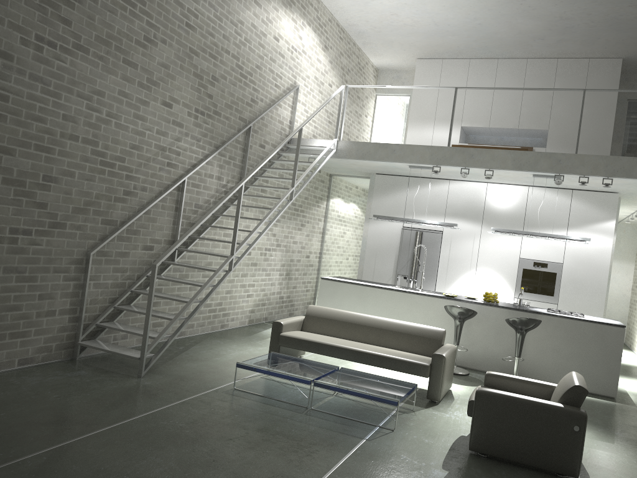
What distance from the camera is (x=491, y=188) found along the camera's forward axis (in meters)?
9.86

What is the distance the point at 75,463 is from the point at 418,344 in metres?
4.17

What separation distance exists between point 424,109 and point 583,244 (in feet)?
16.2

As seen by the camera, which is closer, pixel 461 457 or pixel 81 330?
pixel 461 457

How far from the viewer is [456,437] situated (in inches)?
193

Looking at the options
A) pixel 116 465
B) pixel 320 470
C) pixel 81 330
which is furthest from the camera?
pixel 81 330

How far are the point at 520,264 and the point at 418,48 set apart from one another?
5374 millimetres

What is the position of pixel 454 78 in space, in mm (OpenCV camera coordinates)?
(3039, -3596, 12335)

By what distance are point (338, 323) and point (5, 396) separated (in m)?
3.78

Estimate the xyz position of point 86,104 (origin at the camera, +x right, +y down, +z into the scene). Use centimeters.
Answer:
(-233, -135, 555)

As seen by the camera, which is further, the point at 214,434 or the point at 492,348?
the point at 492,348

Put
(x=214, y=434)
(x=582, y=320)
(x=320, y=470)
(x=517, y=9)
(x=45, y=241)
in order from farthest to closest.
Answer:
1. (x=517, y=9)
2. (x=582, y=320)
3. (x=45, y=241)
4. (x=214, y=434)
5. (x=320, y=470)

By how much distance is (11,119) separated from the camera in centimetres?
482

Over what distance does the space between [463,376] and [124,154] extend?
513 cm

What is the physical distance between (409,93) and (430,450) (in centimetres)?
1059

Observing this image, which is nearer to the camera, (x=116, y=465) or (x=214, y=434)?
(x=116, y=465)

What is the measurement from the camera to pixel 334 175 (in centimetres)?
1172

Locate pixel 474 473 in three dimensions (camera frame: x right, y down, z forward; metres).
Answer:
(1.16, 1.75, 4.10)

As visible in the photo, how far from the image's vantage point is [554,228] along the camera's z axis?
9.44 meters

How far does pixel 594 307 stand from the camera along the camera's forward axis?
9146 millimetres

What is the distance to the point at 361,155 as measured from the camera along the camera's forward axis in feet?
30.3

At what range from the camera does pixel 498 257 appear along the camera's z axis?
9.75 meters

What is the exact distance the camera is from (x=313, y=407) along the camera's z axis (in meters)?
5.21
